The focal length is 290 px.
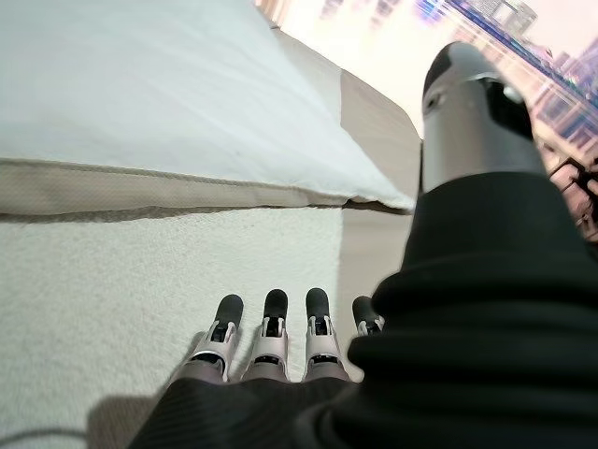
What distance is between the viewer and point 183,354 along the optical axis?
0.694ft

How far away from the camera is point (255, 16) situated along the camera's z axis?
651mm

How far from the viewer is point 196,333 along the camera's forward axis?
217 mm

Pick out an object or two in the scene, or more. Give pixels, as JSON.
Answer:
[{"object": "sheet", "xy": [112, 262]}]

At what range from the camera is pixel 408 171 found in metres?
0.65

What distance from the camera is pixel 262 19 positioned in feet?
2.18

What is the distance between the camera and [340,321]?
260 millimetres

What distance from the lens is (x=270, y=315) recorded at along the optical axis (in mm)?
154
